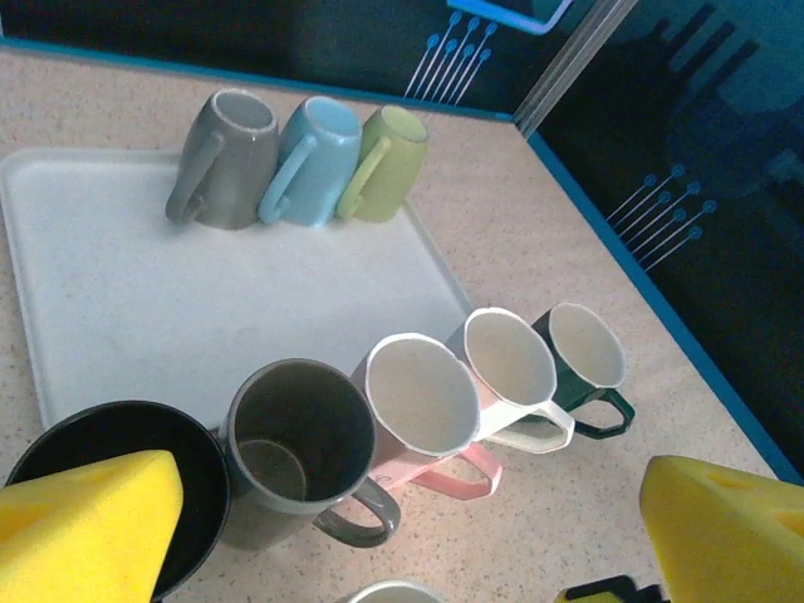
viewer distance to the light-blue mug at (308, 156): 16.9 inches
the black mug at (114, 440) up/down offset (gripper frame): Down 3.9 inches
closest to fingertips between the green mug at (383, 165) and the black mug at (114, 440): The black mug
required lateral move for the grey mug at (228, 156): Left
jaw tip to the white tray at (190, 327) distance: 12.8 inches
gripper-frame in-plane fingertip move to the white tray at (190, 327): Left 6.6 inches; down 4.5 inches
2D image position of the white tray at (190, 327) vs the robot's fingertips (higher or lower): Higher
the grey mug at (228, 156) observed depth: 15.2 inches
